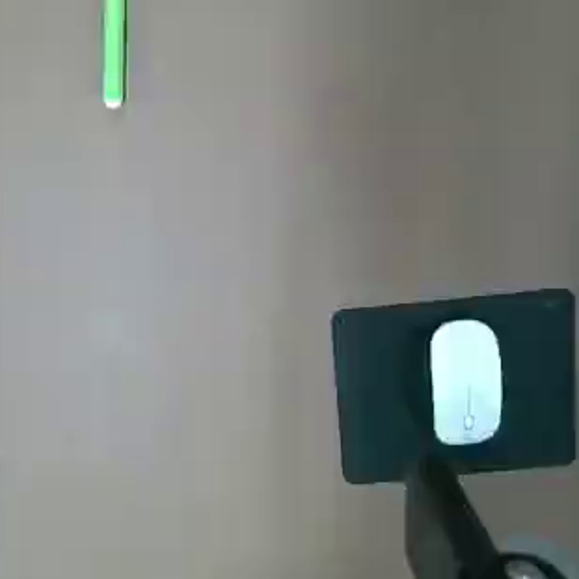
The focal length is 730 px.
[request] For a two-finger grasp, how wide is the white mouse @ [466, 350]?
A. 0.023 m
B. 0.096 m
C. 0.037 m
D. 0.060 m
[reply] D
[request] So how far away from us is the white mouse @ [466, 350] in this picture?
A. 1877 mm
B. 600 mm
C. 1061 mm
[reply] B
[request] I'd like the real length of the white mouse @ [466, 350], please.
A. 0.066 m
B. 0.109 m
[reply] B
